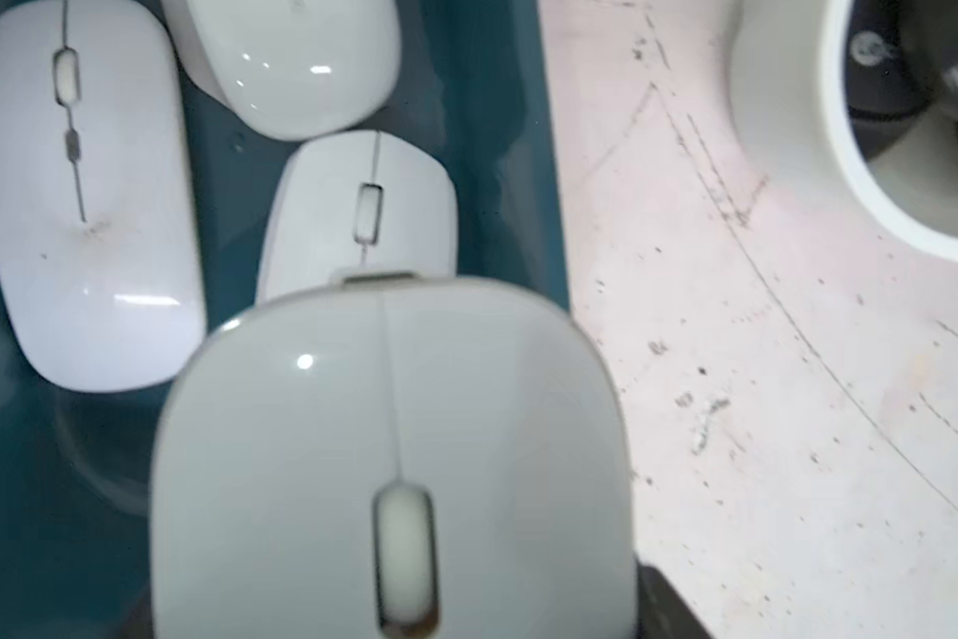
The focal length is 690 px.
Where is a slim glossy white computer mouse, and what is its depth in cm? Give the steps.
Location: (365, 203)
Edges: (268, 222), (456, 196)
Span in pixels = √((456 - 268)² + (222 - 196)²) = 190 px
Actual span ≈ 5.6 cm
Distance from the camera = focal length × actual span / span in pixels = 690 × 5.6 / 190 = 20.3 cm
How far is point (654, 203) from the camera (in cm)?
23.8
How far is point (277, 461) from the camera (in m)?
0.07
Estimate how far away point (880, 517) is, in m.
0.26
